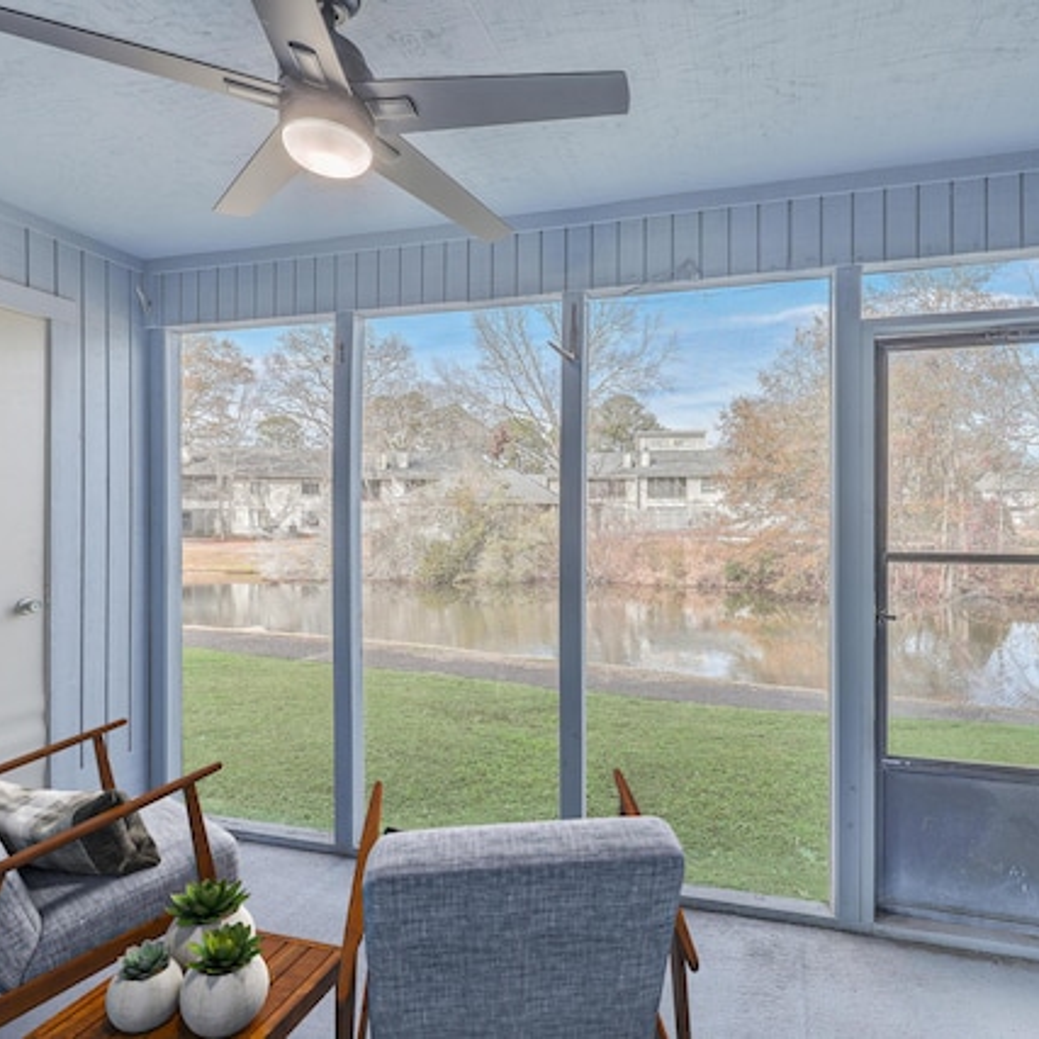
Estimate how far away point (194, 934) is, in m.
1.568
